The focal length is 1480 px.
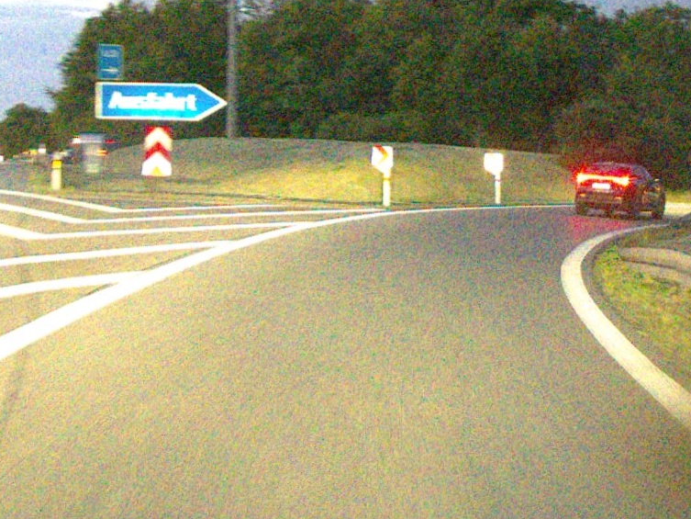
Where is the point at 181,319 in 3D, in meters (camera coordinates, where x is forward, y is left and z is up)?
(12.64, 1.40, -0.48)

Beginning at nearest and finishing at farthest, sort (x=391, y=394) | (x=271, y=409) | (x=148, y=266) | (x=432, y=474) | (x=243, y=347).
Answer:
(x=432, y=474), (x=271, y=409), (x=391, y=394), (x=243, y=347), (x=148, y=266)

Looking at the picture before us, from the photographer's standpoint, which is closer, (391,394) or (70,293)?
(391,394)

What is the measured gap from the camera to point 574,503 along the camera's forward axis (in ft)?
22.1

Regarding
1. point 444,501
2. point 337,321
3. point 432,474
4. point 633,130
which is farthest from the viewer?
point 633,130

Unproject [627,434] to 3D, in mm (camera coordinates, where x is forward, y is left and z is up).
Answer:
(8508, -1593, -945)

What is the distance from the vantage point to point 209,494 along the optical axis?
6.59 metres

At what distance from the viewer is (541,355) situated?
1157 centimetres

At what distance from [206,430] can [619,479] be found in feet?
7.19

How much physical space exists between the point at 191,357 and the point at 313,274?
7.37 meters

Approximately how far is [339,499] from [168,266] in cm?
1082

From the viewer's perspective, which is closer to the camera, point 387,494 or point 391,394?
point 387,494

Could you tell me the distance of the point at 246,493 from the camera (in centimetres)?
670

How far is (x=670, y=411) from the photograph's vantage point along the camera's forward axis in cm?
928

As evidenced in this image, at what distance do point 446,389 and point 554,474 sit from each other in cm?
257

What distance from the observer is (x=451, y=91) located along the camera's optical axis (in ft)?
243

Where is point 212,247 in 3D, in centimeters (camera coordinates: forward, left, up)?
(2077, 186, 16)

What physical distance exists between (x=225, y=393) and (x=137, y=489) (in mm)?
2616

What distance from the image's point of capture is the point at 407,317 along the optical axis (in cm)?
1376

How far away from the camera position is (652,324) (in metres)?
14.4

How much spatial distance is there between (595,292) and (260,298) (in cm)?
489

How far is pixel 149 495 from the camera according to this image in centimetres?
648

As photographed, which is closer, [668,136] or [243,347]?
[243,347]
